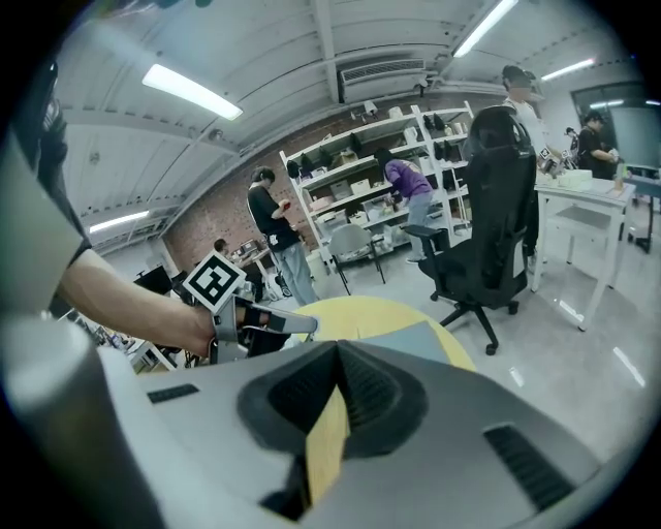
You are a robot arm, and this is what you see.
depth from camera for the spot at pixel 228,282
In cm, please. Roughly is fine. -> 17 cm
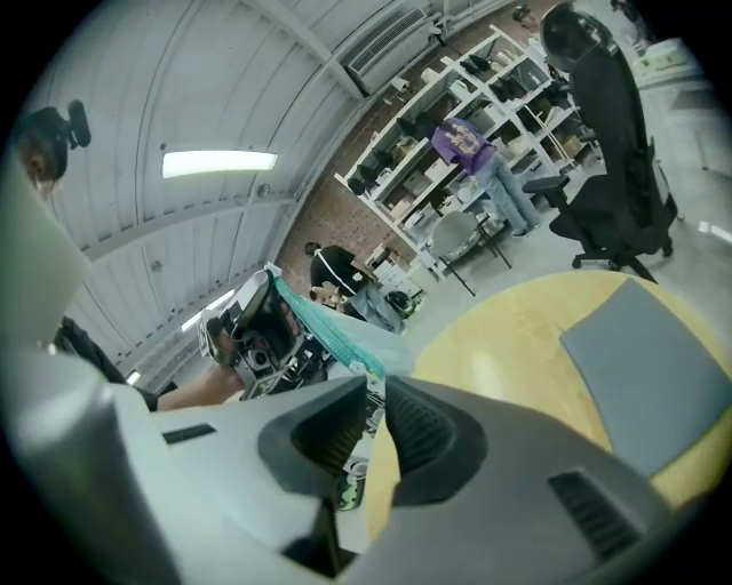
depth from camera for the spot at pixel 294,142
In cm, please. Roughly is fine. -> 195 cm
